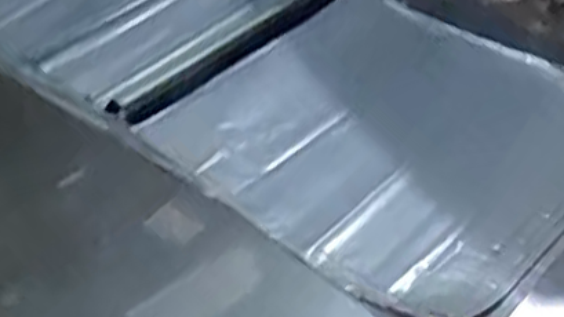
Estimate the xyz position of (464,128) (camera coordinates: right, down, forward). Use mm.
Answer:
(179, -29, 832)

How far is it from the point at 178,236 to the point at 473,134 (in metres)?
0.298

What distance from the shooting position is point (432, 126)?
84.1 cm

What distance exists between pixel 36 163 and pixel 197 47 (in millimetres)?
228

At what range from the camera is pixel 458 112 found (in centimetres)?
85.3

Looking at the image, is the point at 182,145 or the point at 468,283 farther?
the point at 182,145

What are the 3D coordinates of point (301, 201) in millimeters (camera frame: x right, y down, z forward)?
(18, 40, 777)

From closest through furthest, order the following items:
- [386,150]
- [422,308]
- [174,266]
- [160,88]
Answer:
1. [422,308]
2. [174,266]
3. [386,150]
4. [160,88]

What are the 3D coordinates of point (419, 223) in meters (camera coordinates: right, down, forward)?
(0.121, 0.057, 0.740)

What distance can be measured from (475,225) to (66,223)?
1.226ft

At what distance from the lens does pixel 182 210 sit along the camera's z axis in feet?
2.579

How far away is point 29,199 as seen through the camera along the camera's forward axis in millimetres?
814

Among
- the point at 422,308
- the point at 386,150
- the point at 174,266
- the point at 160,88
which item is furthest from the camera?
the point at 160,88

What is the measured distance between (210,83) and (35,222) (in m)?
0.231

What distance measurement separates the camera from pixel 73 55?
99.5 cm

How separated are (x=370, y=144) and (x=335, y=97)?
8.3cm

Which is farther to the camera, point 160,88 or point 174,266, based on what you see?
point 160,88

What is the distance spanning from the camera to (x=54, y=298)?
28.69 inches

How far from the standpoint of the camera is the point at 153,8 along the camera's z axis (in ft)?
3.389

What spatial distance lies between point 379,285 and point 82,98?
39.6cm

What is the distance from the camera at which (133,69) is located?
3.090 feet

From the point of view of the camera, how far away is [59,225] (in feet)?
2.622
